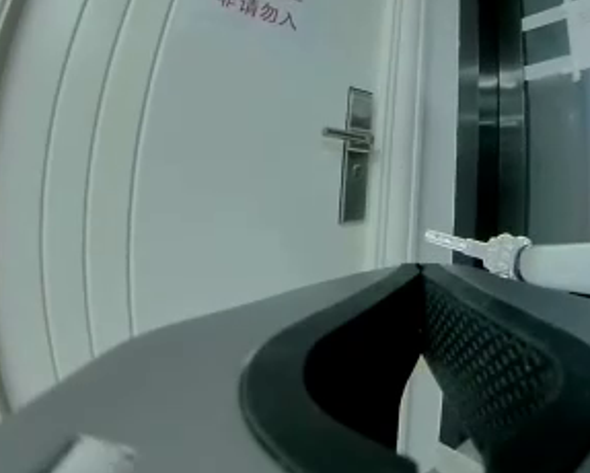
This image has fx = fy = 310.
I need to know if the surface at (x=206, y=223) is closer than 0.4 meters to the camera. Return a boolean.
False
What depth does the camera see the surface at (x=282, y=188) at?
0.680 meters.
